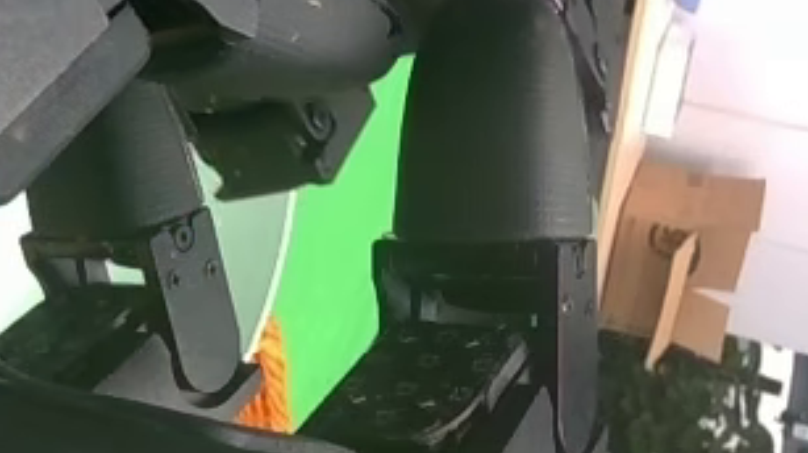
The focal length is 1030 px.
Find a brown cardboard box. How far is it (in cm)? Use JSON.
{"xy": [688, 222], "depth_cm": 240.7}
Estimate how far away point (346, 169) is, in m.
0.707
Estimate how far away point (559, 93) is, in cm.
16.6
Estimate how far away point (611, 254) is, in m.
2.449
